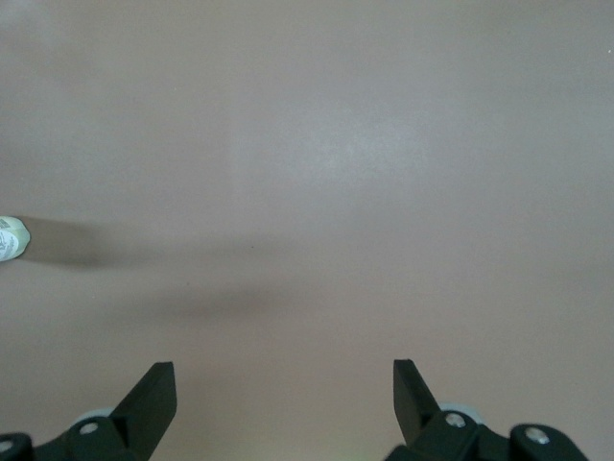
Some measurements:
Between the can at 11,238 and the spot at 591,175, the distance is 969 mm.
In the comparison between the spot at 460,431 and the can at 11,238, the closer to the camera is the spot at 460,431.
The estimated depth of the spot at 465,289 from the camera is 667 mm.
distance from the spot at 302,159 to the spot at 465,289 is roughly 372 mm
